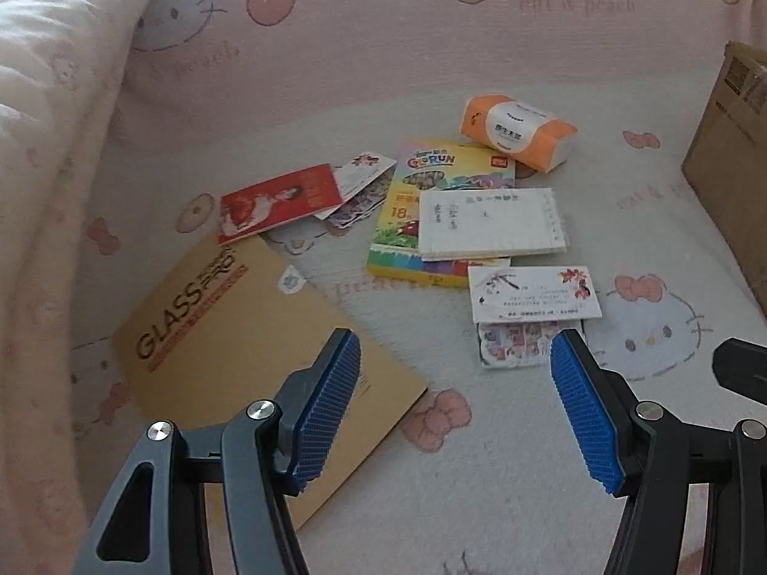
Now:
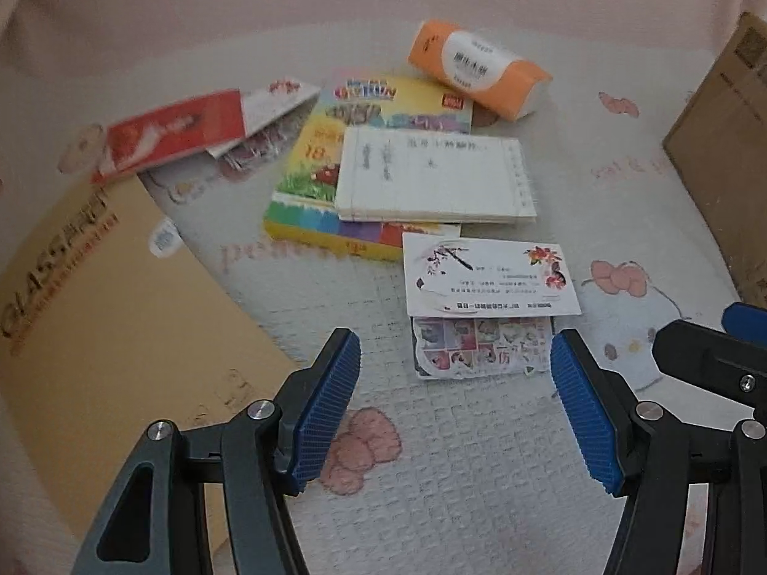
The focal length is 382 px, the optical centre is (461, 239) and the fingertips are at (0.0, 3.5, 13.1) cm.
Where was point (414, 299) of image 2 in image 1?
[477, 312]
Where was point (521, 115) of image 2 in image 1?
[553, 167]
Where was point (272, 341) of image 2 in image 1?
[379, 346]
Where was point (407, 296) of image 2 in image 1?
[473, 310]
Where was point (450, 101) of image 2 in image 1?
[497, 161]
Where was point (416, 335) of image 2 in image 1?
[480, 337]
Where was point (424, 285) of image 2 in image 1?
[484, 301]
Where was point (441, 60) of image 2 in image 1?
[485, 131]
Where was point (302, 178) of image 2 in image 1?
[392, 232]
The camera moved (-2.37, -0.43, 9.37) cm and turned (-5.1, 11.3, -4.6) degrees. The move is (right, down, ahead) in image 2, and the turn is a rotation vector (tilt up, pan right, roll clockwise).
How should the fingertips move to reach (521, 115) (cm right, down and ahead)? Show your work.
Same point in image 1: (553, 167)
Lens distortion: small
With the camera's turn undone = (553, 167) rotated by (5.1, -11.3, 4.6) degrees = (484, 138)
Disparity in x = 484 - 521 = -37 px
Pixels from centre = 484 - 461 = 23 px
Depth = (focal length * move right - pixels from centre * move ahead) / disparity = (382 * (-2.37) - 23 * 9.37) / (-37) = (-905.34 - 215.51) / (-37) = -1120.85 / (-37) = 30.3 cm
Right of the camera: about 5.0 cm
Down from the camera: about -10.4 cm
From the fingertips = (right, down, depth) - fingertips = (5.0, -10.4, 30.3) - (0.0, 3.5, 13.1) = (5.0, -13.9, 17.2) cm
Would closing now pinch that exact spot? no
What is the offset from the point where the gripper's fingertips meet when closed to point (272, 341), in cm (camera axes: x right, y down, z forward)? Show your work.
Same point in image 1: (379, 346)
Lens distortion: too large to triangulate
Depth: about 18.1 cm
Right of the camera: about -10.1 cm
Down from the camera: about 5.4 cm
From the fingertips = (right, down, depth) - fingertips = (-10.1, 5.4, 18.1) - (0.0, 3.5, 13.1) = (-10.1, 1.9, 5.0) cm
Would closing now pinch that exact spot? no
